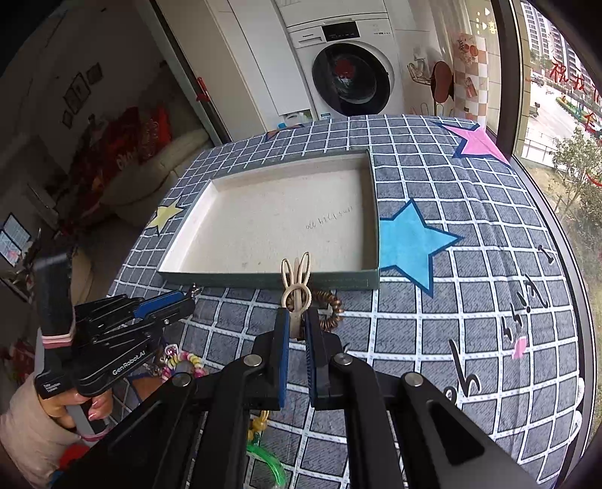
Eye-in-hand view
(1) In this picture, how far from the camera is the point at column 113, row 153?
Solution: 154.8 cm
(2) What's the z-distance of the point at column 135, row 123 from the camera?
Solution: 154.7 cm
(3) Calculate the distance from the point at column 163, row 404 to the point at column 219, row 248.
Solution: 28.5 cm
